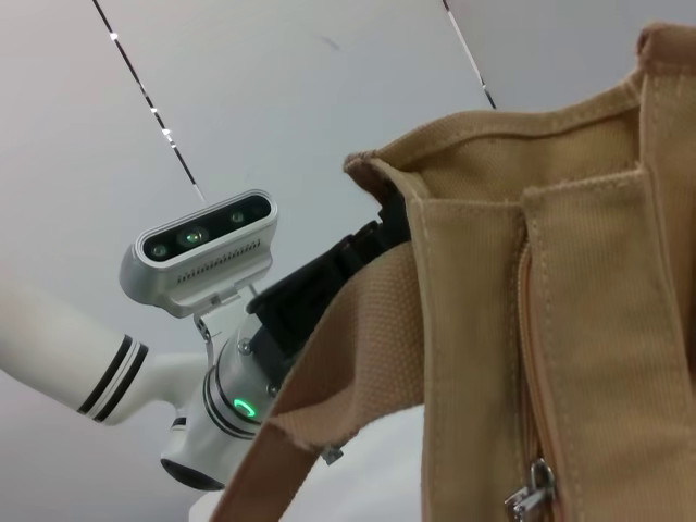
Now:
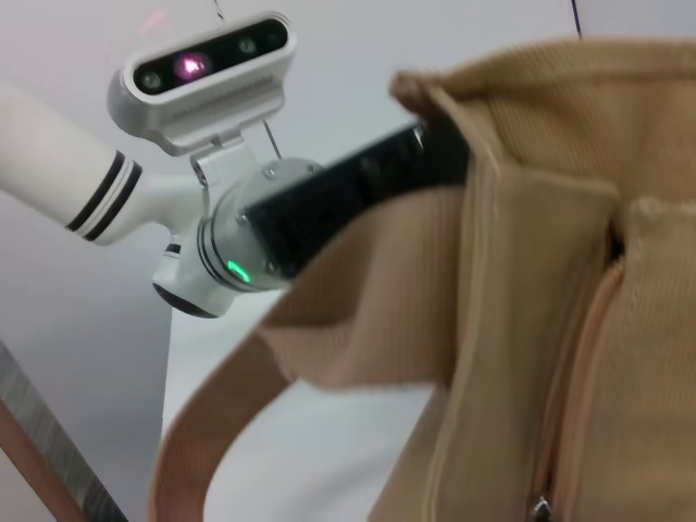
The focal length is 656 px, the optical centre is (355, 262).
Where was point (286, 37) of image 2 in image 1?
[269, 208]
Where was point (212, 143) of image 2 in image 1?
[212, 302]
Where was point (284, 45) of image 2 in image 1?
[268, 214]
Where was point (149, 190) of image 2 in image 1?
[154, 368]
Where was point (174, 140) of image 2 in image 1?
[179, 301]
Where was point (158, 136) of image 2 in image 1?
[165, 299]
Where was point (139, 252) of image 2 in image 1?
[141, 471]
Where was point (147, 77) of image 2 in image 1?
[155, 248]
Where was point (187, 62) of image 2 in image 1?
[188, 234]
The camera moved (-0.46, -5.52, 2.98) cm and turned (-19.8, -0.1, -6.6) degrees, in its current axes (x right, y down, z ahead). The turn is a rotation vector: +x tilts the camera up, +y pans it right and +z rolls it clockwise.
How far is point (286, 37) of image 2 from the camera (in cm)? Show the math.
Same point in image 1: (269, 208)
Lens distortion: small
Without the rotation = (269, 208) rotated by (19.8, 0.1, 6.6) degrees = (283, -47)
Parallax in y = -47 − 37 = -84 px
Pixels from centre = -47 − 262 = -309 px
Depth = (focal length × move down − pixels from centre × move ahead) / parallax = (656 × (-5.52) − (-309) × 2.98) / (-84) = (-3621.12 − (-920.82)) / (-84) = -2700.3 / (-84) = 32.1 cm
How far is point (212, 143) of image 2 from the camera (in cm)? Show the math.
Same point in image 1: (212, 302)
Lens distortion: small
Without the rotation = (212, 302) rotated by (19.8, 0.1, 6.6) degrees = (217, 53)
Parallax in y = 53 − 143 = -90 px
Pixels from centre = 53 − 262 = -209 px
Depth = (focal length × move down − pixels from centre × move ahead) / parallax = (656 × (-5.52) − (-209) × 2.98) / (-90) = (-3621.12 − (-622.82)) / (-90) = -2998.3 / (-90) = 33.3 cm
